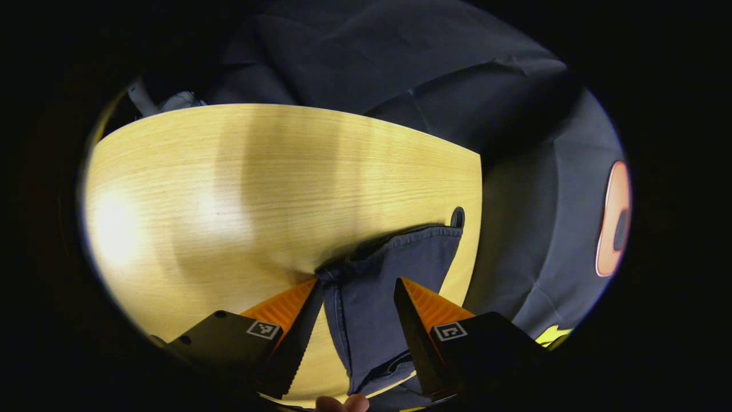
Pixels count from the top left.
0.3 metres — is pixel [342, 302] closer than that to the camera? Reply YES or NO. YES
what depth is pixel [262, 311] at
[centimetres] Maybe 8.1 centimetres.
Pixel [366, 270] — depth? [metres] Pixel [366, 270] sits about 0.175 metres away.
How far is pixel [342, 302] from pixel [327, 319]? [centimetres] It comes to 3.7 centimetres.
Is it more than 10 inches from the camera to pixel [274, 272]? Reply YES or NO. NO
